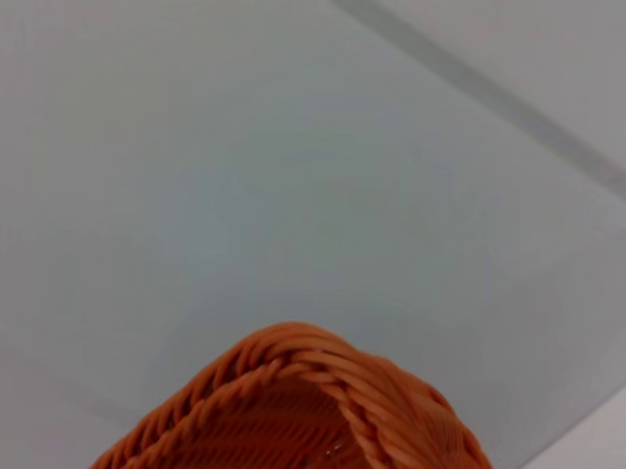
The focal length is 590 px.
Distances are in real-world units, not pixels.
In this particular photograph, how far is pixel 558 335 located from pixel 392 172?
162 mm

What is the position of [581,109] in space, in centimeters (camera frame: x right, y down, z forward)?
(15.8, -7.6, 36.2)

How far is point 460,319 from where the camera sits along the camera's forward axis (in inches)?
15.85

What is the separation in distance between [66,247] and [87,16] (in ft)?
0.475

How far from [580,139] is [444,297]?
131mm

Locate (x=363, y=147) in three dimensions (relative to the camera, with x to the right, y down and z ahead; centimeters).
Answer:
(2.7, -5.5, 36.2)

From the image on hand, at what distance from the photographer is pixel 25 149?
1.200 ft

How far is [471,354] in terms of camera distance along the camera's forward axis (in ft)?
1.369

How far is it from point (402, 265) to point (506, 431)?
165mm

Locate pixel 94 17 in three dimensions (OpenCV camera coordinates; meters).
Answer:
(-0.129, -0.125, 0.342)

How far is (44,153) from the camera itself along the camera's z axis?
1.202 feet

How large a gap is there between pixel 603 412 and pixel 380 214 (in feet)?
0.730

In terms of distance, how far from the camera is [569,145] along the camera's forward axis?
1.245 ft

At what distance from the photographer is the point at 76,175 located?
0.371m

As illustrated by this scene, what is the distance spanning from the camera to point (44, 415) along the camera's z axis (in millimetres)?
439

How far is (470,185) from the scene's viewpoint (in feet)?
1.226

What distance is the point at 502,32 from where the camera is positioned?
1.160ft

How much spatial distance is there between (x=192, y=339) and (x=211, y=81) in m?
0.176
